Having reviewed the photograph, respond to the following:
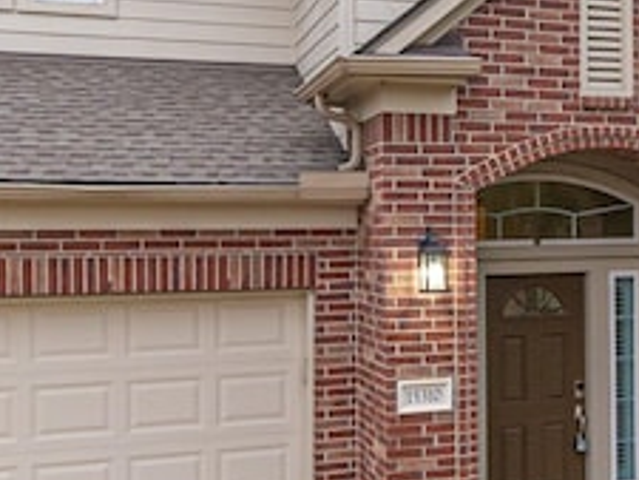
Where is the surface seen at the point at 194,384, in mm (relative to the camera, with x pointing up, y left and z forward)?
(-1020, 838, 7079)

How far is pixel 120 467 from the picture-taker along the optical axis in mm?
6997

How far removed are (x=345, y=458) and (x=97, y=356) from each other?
5.91ft

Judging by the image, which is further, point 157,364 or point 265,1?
point 265,1

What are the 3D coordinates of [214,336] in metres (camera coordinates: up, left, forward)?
(-0.69, 0.70, 7.11)

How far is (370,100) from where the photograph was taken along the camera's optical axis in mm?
6478

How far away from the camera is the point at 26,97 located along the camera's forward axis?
7673 mm

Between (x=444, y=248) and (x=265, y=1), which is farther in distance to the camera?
(x=265, y=1)

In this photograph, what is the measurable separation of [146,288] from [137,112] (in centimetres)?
143

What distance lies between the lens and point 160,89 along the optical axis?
7972mm

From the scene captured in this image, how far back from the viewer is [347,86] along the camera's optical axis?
6.49 m

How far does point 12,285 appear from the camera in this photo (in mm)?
6735

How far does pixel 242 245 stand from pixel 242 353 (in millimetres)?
781

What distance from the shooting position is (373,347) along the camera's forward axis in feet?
21.4

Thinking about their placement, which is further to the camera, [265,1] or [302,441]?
[265,1]

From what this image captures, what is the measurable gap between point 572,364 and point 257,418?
253 centimetres

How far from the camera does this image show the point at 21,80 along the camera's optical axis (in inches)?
312

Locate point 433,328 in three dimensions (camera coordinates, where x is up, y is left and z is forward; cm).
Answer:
(-56, -73, 627)

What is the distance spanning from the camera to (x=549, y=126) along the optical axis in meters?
6.46

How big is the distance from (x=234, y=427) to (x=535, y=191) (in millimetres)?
2872

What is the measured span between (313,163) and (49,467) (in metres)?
2.71
